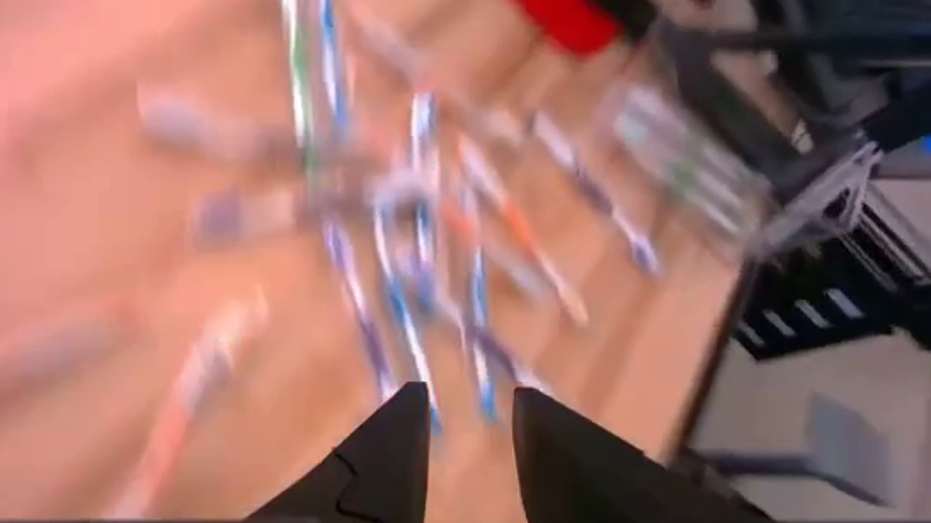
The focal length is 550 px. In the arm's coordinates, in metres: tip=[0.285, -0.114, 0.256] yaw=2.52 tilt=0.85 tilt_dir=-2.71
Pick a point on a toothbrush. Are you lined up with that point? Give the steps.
Toothbrush: pixel (479, 169)
Spot straight below the gripper: (229, 480)
Error right in the image ≈ 0.169 m
Error up in the image ≈ 0.253 m
Image right, in the arm's axes = (cos(yaw), sin(yaw)) = (cos(2.52), sin(2.52)) = (-0.813, 0.582)
Image up, in the arm's axes = (-sin(yaw), cos(yaw)) = (-0.582, -0.813)
Move = error right · image right + error up · image up = 0.169 · (-0.813, 0.582) + 0.253 · (-0.582, -0.813) = (-0.285, -0.107) m
New position = tip + move = (0.285, -0.114) + (-0.285, -0.107) = (0.000, -0.221) m
Length of the move = √((-0.285)² + (-0.107)²) = 0.304 m
Lined up (within 0.02 m)? 0.304 ≥ 0.02, so no
